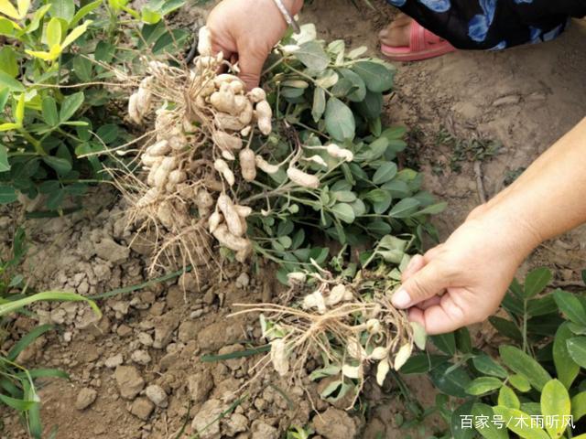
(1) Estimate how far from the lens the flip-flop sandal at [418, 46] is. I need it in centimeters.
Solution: 109.8cm
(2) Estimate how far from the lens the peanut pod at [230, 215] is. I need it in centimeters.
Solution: 81.4cm
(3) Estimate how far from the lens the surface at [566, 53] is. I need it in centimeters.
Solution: 107.0cm
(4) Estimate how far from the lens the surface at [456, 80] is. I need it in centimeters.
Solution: 108.5cm
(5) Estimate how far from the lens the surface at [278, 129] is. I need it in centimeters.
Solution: 88.5cm
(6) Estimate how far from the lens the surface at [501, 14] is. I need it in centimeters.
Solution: 99.0cm
